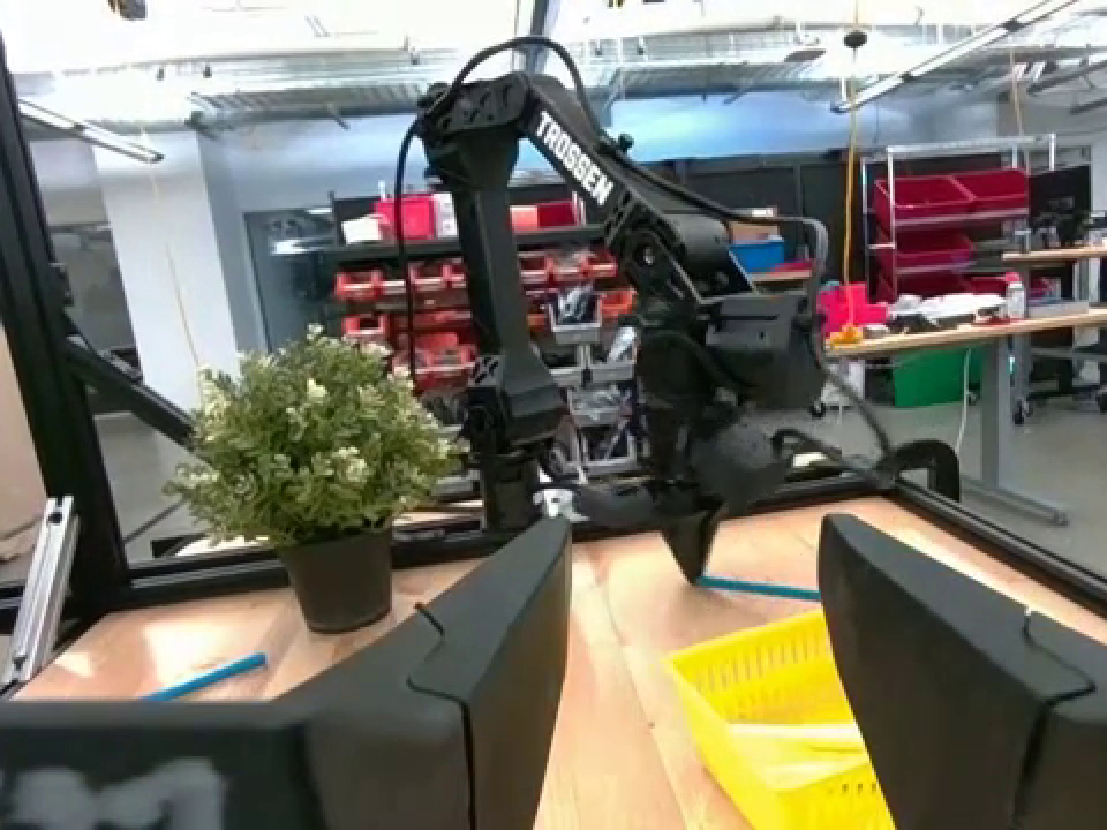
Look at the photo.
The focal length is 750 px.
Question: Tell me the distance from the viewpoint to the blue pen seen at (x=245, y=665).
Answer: Roughly 0.517 m.

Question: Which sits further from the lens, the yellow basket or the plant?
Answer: The plant.

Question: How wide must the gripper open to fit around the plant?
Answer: Roughly 0.182 m.

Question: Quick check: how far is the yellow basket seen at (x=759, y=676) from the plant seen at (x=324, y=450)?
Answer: Roughly 0.321 m.

